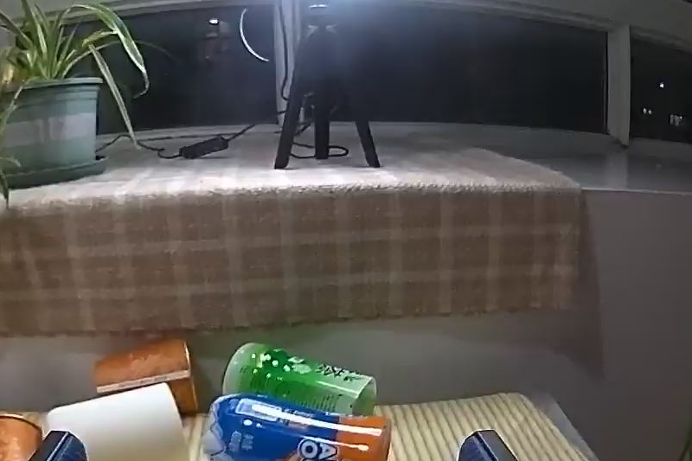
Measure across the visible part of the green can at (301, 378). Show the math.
Real size ≈ 12.1 cm
Edges: (228, 366), (375, 391)
Size in the image = √((375 - 228)² + (391 - 366)²) = 149 px
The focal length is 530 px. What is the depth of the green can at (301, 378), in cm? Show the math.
Depth = focal length · real size / size in the image = 530 · 12.1 / 149 = 43.0 cm
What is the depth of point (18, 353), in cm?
49.7
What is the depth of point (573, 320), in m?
0.503
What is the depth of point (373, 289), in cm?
47.9
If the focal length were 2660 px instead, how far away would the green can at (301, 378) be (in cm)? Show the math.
Depth = focal length · real size / size in the image = 2660 · 12.1 / 149 = 216.0 cm
